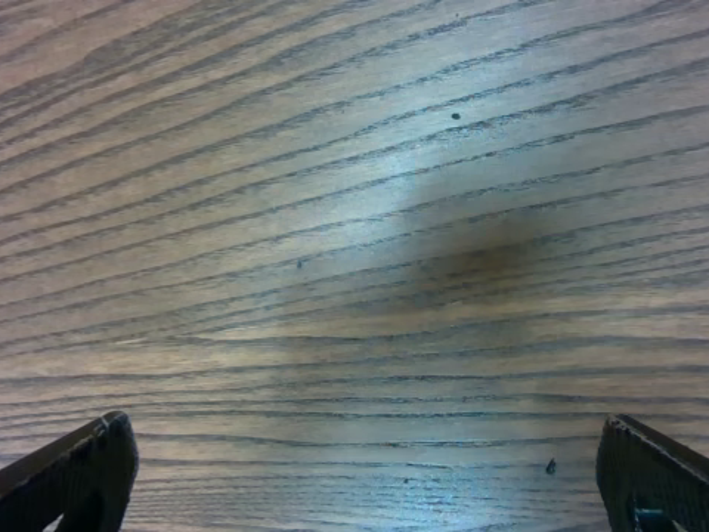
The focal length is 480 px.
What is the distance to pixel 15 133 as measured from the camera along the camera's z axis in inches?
6.71

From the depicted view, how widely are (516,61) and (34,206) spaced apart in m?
0.169

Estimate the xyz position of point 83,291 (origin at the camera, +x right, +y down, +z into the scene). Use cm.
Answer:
(-9.7, 0.9, 17.2)

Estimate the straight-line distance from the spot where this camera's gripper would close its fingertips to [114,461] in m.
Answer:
0.046

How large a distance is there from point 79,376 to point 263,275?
0.272 ft

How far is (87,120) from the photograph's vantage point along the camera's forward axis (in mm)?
164

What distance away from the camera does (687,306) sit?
0.435 ft

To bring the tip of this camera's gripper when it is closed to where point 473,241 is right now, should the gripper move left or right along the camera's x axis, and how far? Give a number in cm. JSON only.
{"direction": "right", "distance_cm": 3.4}

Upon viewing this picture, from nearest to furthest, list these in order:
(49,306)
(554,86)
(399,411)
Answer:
(554,86), (399,411), (49,306)

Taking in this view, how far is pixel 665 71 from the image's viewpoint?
0.126m

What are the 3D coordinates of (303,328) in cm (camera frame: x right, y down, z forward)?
(-1.6, 2.0, 15.7)

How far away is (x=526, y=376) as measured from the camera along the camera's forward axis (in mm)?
144

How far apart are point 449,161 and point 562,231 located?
0.125 feet

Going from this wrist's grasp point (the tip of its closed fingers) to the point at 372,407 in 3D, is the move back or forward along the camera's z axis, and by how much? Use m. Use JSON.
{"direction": "forward", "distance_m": 0.061}

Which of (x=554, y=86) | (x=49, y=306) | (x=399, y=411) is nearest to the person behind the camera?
(x=554, y=86)

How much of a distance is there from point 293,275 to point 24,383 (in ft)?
0.381

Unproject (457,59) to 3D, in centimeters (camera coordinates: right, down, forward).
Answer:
(3.0, -6.0, 13.7)

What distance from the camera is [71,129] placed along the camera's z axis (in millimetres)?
166

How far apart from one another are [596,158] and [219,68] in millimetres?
117

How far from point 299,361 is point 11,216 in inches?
4.67

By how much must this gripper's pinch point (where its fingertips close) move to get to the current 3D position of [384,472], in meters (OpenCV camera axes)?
(0.008, 0.033, 0.062)

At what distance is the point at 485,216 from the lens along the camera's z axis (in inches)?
5.55

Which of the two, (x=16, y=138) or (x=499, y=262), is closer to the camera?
(x=499, y=262)

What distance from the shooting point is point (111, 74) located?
0.526 feet

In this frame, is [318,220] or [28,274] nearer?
[318,220]

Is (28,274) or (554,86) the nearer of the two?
(554,86)

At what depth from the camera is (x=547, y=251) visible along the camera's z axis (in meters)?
0.139
